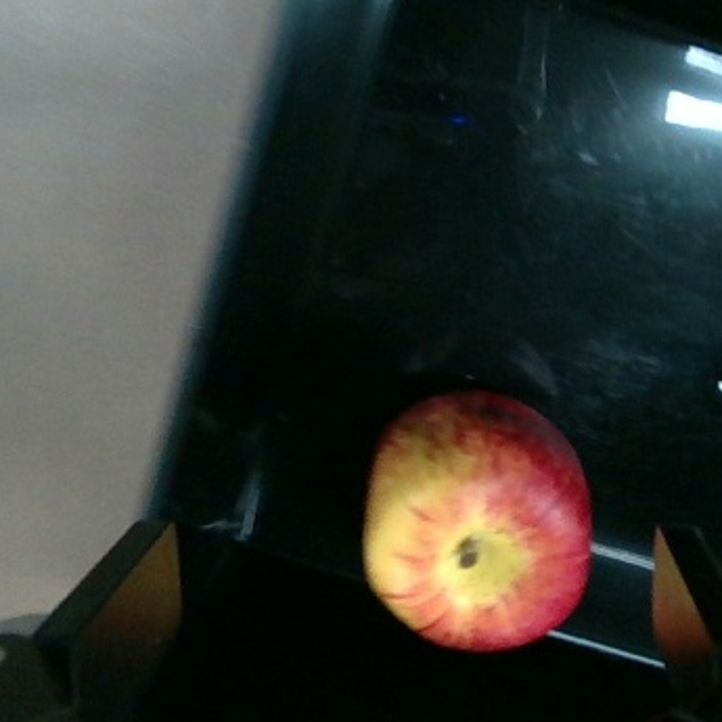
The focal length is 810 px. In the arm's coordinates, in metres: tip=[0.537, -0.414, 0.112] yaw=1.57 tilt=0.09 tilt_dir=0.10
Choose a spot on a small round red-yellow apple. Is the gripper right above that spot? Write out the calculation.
Small round red-yellow apple: pixel (478, 520)
Spot straight below the gripper: (429, 434)
Gap right in the picture ≈ 0.014 m
Gap up in the picture ≈ -0.019 m
Picture right, in the arm's axes = (cos(yaw), sin(yaw)) = (cos(1.57), sin(1.57)) = (0.001, 1.000)
Picture up, in the arm's axes = (-sin(yaw), cos(yaw)) = (-1.000, 0.001)
Move = gap right · picture right + gap up · picture up = 0.014 · (0.001, 1.000) + (-0.019) · (-1.000, 0.001) = (0.019, 0.014) m
Target = tip + move = (0.537, -0.414) + (0.019, 0.014) = (0.556, -0.400) m
Length of the move = √(0.019² + 0.014²) = 0.024 m
Lined up (within 0.02 m)? 0.024 ≥ 0.02, so no
